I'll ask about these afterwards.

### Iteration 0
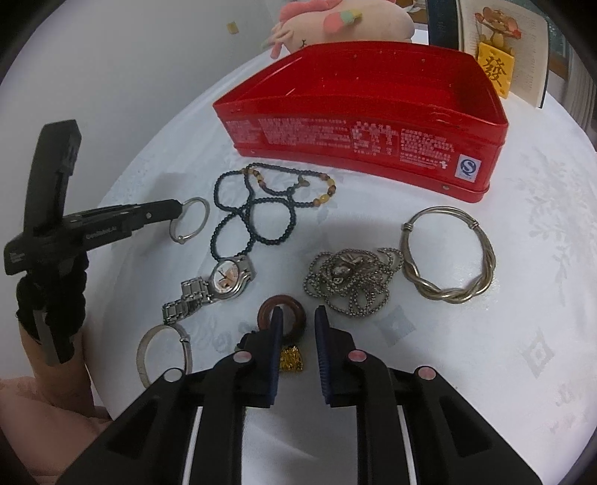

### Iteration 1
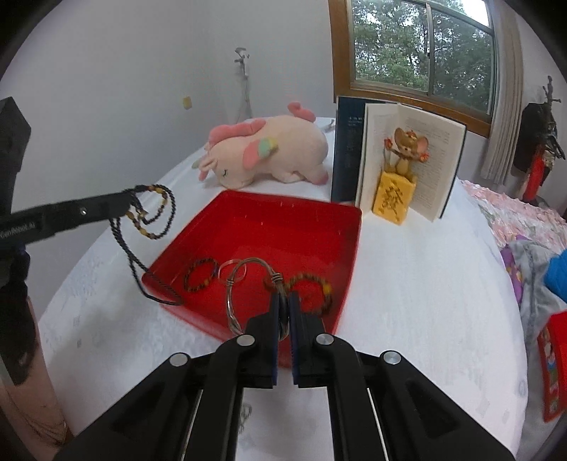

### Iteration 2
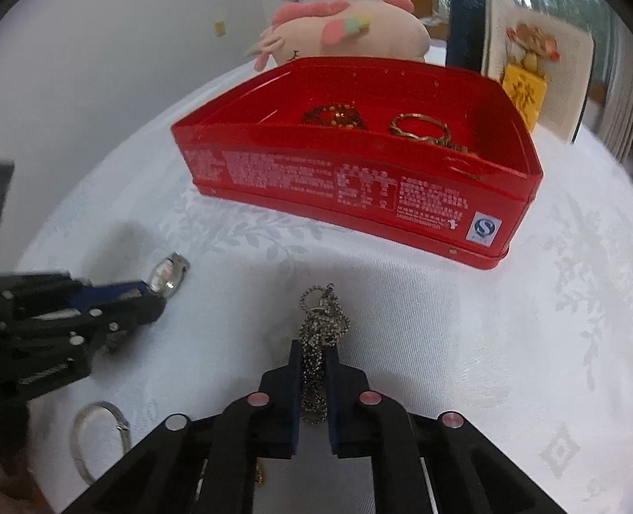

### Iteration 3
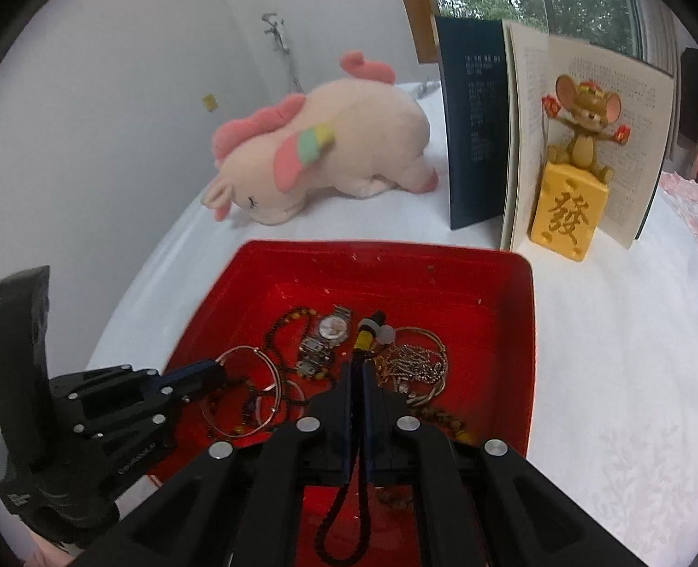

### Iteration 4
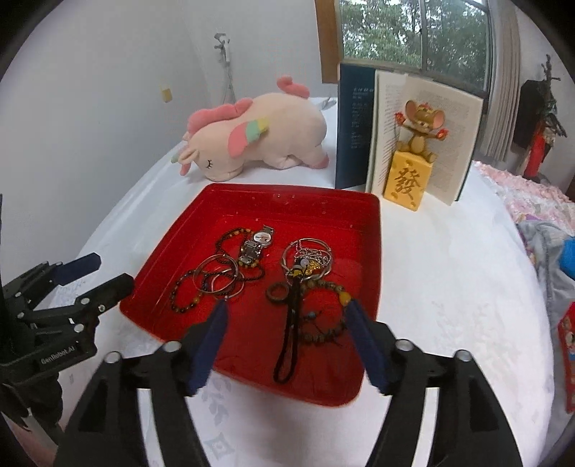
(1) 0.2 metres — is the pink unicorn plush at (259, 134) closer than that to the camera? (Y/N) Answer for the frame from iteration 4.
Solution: N
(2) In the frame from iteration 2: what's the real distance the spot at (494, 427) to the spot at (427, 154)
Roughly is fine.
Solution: approx. 0.13 metres
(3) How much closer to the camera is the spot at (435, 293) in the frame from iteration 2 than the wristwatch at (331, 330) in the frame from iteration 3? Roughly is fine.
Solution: 0.10 metres
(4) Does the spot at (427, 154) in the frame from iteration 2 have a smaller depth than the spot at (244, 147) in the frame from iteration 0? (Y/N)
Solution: Y
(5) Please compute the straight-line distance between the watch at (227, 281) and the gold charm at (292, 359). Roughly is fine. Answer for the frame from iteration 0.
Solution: approx. 0.07 metres
